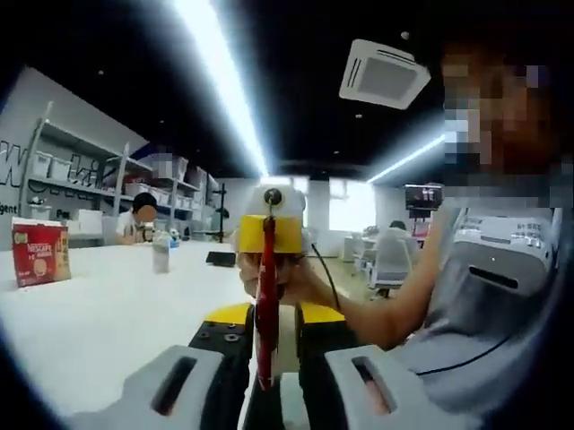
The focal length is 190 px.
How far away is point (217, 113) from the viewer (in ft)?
8.533

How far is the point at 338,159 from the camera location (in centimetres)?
430.7

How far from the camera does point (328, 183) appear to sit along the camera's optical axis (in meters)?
5.224

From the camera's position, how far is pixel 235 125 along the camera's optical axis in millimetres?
3055

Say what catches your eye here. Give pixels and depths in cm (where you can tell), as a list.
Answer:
- white tabletop (99,313)
- red coffee box (38,252)
- cup (161,252): 64.6 cm
- red coffee pouch (265,296): 9.8 cm

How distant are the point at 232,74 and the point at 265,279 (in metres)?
2.486

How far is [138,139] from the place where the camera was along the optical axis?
2675mm

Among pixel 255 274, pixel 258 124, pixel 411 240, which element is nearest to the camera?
pixel 255 274

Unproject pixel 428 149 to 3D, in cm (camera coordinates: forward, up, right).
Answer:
(275.8, 137.6, 295.3)

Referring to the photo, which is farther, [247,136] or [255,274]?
[247,136]

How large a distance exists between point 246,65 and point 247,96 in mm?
604

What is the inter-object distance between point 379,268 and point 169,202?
3621 mm

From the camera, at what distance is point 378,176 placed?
4.812 m

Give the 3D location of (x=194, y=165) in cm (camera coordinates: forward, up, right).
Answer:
(452.2, 139.0, -230.2)

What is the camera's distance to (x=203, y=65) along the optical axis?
1.539 metres

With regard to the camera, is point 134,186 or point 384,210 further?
point 384,210

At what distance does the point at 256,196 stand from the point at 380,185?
5.733 m

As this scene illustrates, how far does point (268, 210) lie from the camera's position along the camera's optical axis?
0.233m
